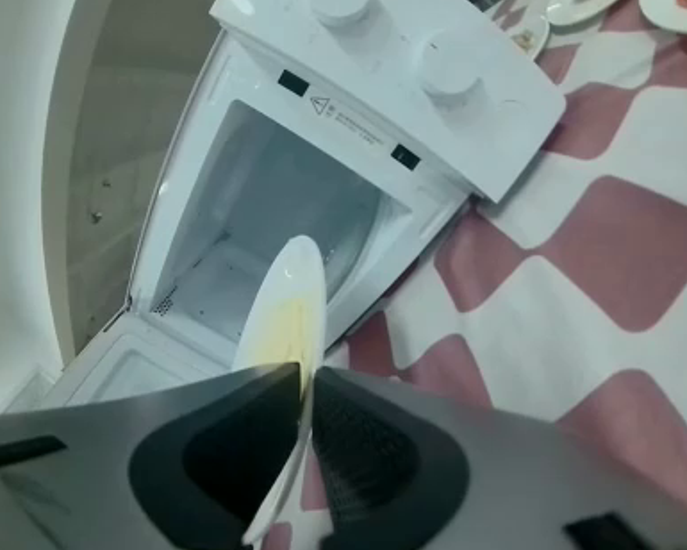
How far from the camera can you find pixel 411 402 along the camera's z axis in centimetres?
7.9

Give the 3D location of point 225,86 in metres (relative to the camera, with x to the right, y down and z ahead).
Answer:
(-0.085, -0.136, 0.155)

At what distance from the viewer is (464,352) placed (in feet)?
0.518

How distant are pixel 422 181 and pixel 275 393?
0.171 metres

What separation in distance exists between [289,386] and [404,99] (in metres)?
0.159

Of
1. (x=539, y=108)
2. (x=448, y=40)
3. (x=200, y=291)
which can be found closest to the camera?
(x=448, y=40)

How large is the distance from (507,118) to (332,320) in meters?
0.222

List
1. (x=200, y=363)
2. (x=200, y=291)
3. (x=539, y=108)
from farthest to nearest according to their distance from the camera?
1. (x=200, y=291)
2. (x=200, y=363)
3. (x=539, y=108)

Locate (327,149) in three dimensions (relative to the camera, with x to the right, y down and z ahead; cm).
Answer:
(-1.0, -9.1, 18.1)

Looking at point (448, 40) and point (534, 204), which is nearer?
point (448, 40)

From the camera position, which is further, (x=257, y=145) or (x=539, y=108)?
(x=257, y=145)

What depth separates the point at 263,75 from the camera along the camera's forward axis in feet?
0.497

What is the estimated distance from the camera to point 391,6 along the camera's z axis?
0.343 ft

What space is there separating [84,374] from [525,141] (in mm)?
435

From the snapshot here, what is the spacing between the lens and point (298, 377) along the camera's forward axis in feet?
0.348

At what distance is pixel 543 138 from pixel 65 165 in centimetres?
184.8

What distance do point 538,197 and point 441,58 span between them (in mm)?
107

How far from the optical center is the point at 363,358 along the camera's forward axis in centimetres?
25.1

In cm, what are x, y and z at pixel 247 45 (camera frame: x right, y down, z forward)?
(-6.4, -15.7, 13.7)

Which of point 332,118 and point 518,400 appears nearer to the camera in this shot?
point 518,400

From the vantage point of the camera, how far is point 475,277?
0.178 m

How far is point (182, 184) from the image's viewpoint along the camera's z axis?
0.198m

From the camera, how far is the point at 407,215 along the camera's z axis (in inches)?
8.41
